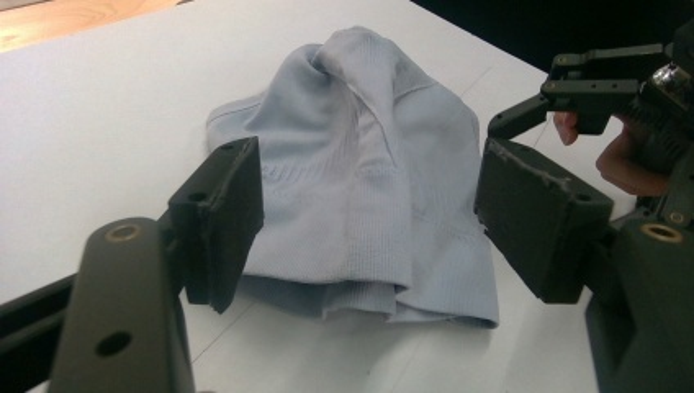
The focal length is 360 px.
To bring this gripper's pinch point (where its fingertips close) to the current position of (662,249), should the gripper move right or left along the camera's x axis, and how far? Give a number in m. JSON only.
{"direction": "right", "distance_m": 0.054}

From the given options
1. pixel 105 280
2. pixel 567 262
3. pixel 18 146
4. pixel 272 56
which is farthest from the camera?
pixel 272 56

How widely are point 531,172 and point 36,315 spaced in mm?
111

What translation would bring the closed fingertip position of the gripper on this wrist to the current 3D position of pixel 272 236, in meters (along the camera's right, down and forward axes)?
(-0.050, 0.029, 0.111)

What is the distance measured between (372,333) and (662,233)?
0.170m

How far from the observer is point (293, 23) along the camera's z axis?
0.412 m

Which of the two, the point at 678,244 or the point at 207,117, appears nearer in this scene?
the point at 678,244

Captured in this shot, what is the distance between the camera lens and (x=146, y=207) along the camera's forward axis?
0.233 metres

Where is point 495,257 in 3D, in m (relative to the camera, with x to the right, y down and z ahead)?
(0.113, 0.047, 0.269)

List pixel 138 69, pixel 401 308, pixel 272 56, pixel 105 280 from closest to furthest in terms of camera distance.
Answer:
pixel 105 280, pixel 401 308, pixel 138 69, pixel 272 56

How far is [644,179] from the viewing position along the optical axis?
23.8 centimetres

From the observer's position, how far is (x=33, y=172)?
0.759 feet

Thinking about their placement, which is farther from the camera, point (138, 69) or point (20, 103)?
point (138, 69)

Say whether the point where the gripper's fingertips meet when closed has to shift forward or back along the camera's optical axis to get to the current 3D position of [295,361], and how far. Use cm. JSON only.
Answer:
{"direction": "forward", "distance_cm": 8.9}

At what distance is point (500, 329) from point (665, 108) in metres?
0.161

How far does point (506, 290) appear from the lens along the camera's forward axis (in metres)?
0.255

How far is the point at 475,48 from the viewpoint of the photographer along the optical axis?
0.467m

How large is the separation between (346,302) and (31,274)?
174 mm

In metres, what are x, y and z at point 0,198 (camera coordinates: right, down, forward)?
(-0.212, 0.001, 0.217)

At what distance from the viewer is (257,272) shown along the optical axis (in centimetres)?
20.3

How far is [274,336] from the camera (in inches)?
7.95

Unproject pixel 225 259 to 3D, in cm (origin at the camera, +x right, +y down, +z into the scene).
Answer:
(-2.8, 1.5, 8.3)

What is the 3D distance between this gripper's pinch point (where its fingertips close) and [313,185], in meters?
0.133

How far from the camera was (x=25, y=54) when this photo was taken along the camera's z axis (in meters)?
0.294

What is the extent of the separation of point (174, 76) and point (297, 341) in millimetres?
255

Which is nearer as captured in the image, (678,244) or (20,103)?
(678,244)

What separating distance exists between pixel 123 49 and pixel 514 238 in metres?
0.367
